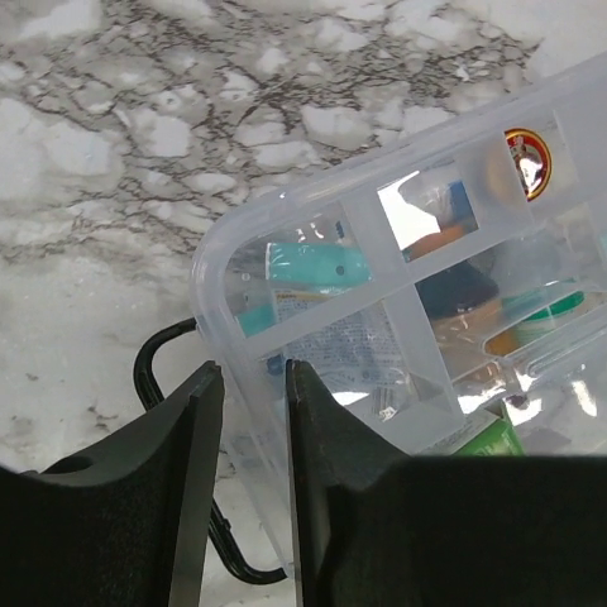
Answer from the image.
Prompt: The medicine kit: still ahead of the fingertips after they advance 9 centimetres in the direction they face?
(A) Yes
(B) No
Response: B

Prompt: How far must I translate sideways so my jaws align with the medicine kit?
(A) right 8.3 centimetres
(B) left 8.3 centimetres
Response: A

